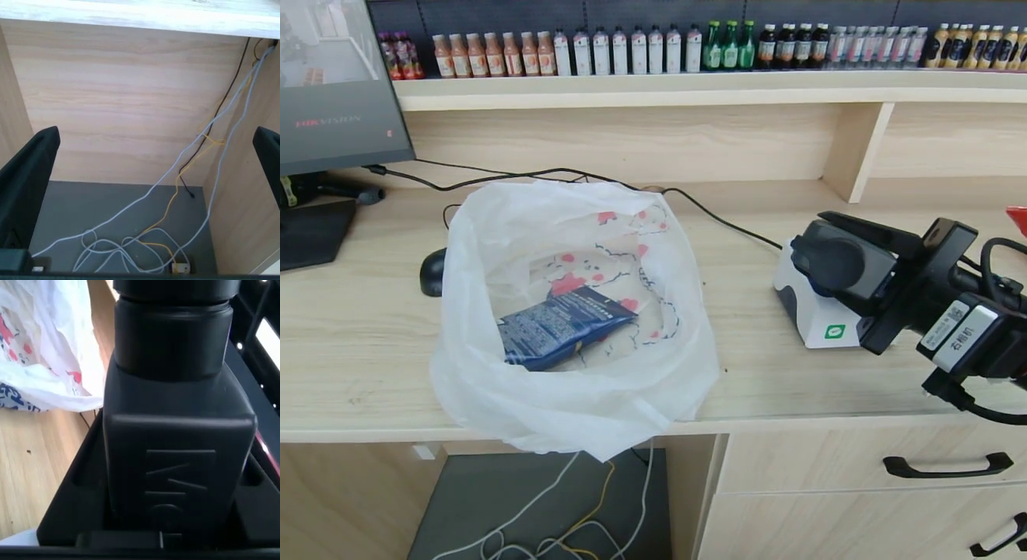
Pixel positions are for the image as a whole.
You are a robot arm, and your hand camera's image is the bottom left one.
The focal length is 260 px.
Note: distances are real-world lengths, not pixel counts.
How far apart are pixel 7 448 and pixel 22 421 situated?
0.054 metres

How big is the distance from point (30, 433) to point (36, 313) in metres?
0.197

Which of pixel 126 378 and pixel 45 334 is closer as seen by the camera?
pixel 126 378

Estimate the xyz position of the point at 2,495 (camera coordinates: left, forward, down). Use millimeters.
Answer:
(104, 192, 58)

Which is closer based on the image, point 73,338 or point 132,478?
point 132,478

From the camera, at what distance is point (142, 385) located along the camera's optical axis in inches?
2.68

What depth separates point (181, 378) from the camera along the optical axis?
0.069 m

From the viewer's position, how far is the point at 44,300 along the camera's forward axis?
36.2 cm

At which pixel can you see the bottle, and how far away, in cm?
(175, 428), 5.9 cm

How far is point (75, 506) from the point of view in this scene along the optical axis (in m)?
0.073

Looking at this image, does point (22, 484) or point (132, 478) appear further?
point (22, 484)

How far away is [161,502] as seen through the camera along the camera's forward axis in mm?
72

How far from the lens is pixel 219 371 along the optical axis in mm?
74

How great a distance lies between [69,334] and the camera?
37.5 cm

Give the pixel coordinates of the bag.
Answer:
(24,381)

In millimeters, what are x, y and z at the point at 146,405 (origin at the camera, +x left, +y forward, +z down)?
(-2, 62, -4)

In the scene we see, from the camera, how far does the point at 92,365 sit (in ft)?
1.238
